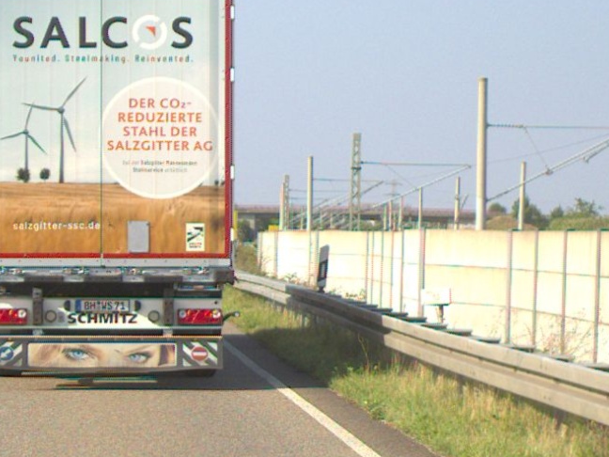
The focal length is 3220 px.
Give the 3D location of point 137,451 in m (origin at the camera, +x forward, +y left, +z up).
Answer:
(22.86, 1.18, -1.57)

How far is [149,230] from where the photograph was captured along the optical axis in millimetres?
30462

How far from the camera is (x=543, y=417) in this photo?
22.7 metres

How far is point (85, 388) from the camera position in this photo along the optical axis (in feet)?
104

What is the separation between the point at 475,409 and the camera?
26287 millimetres

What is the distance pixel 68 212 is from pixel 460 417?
263 inches

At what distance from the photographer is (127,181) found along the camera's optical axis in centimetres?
3020

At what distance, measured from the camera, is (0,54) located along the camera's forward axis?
30221mm

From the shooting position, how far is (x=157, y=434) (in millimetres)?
24790

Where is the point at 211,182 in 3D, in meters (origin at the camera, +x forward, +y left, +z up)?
(30.28, 0.87, 0.43)

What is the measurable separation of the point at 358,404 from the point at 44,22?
4723mm

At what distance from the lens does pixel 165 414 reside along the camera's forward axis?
90.0 feet

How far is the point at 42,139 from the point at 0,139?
16.1 inches

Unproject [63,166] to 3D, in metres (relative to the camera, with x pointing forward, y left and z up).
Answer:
(30.18, 2.27, 0.57)

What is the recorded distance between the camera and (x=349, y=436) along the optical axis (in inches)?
967
